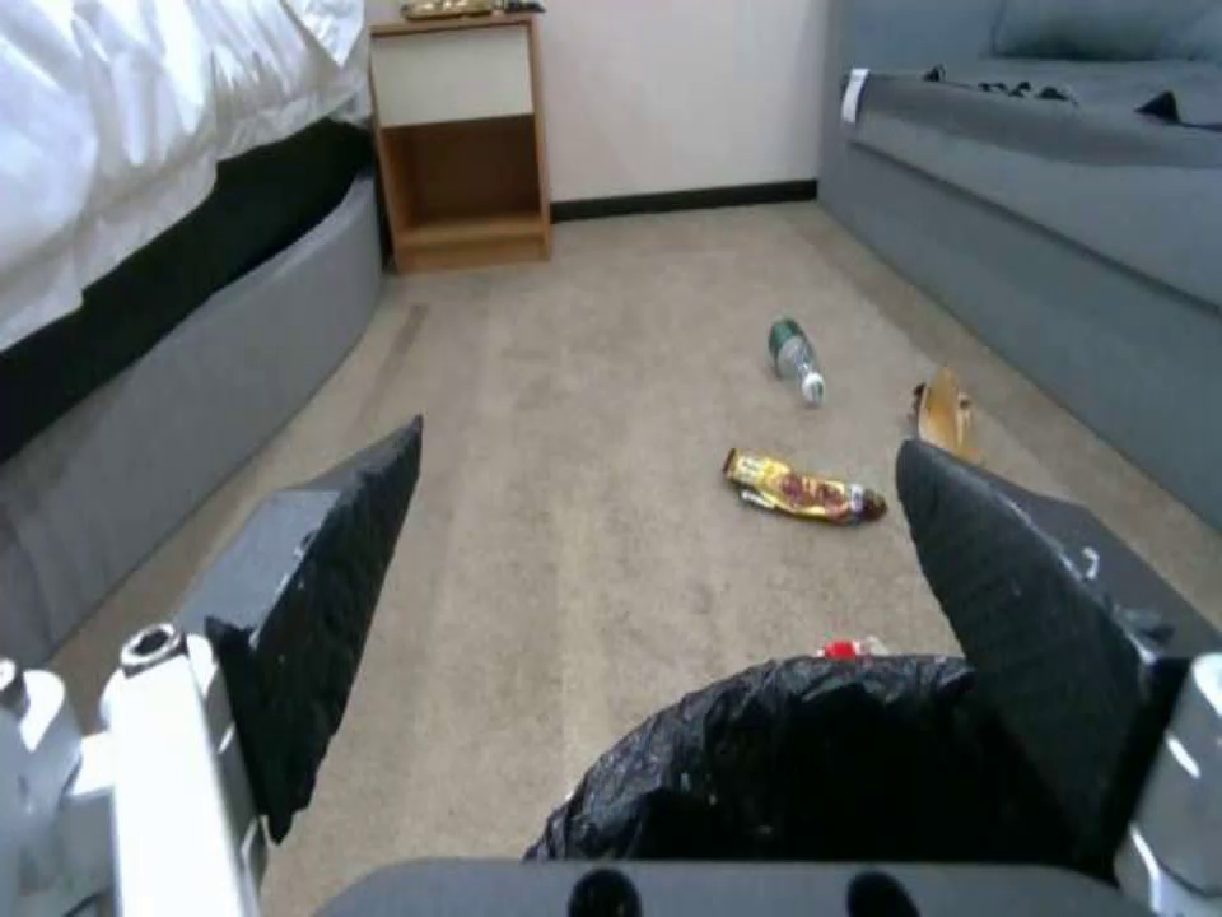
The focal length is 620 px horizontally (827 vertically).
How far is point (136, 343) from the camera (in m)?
0.749
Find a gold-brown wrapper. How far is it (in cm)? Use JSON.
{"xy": [770, 485], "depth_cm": 80.4}
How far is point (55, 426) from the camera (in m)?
0.650
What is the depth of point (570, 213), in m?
1.894
